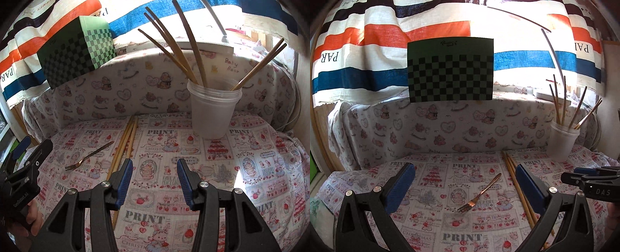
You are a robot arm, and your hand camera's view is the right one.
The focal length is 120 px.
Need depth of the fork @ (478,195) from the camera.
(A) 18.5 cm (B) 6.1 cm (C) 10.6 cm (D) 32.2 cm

(A) 18.5 cm

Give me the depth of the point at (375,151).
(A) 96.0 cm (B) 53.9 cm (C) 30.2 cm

(C) 30.2 cm

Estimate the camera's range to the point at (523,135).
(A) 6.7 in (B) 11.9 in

(B) 11.9 in

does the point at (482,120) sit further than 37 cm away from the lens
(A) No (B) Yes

(A) No

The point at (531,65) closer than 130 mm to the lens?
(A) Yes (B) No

(B) No

